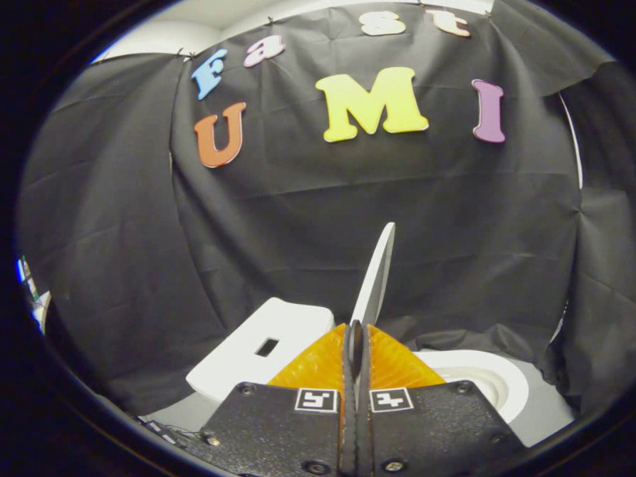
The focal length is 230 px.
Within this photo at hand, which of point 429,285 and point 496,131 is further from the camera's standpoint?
point 429,285

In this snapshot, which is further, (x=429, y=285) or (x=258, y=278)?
(x=258, y=278)

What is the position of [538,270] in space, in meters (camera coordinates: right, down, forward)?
(0.935, 0.169, 0.636)

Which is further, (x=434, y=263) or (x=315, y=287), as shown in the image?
(x=315, y=287)

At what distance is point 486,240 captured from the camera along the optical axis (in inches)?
29.94

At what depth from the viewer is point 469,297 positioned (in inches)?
34.04

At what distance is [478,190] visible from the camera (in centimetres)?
70.4

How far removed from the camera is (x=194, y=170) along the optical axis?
1.054m

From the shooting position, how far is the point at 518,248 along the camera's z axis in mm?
693

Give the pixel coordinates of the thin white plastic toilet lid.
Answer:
(375, 271)

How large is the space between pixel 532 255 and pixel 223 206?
4.893 feet

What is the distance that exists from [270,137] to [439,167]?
71.3 cm

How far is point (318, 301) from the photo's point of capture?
114.3cm

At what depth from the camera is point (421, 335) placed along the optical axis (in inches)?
39.63

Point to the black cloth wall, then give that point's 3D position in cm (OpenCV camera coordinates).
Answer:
(438, 211), at (46.1, -12.3, 79.5)

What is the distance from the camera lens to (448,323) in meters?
0.946

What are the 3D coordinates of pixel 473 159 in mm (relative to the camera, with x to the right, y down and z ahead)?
(565, -347, 663)

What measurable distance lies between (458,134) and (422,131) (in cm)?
14.0

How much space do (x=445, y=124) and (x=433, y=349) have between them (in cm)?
120.6
